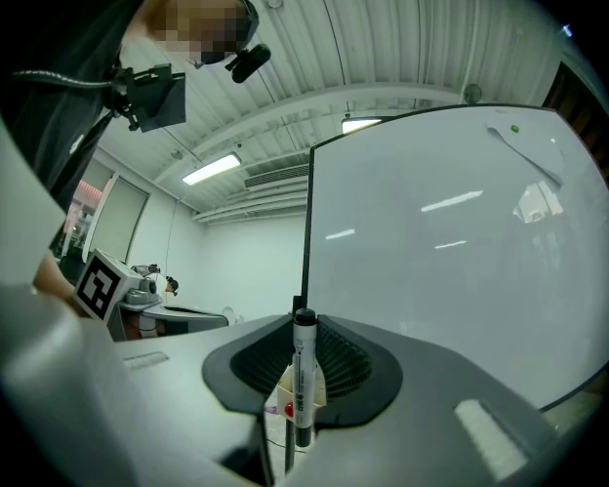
- From the camera, how far is the spot at (x=429, y=279)? Reply in plain English.
- That's 0.24m.
- Please report the distance between the lens and the spot at (x=223, y=292). Reply in plain English.
- Somewhere near 2.66m.
- Could you work out the distance between the spot at (x=429, y=279) and the spot at (x=200, y=209)? Reply in plain English.
- Straight line: 4.15m.
- Which sits further from the lens, the spot at (x=254, y=276) or the spot at (x=250, y=367)? Reply in plain English.
- The spot at (x=254, y=276), by depth.
- What's the camera depth reading for the spot at (x=200, y=209)? Reply in plain English.
- About 3.15m from the camera.
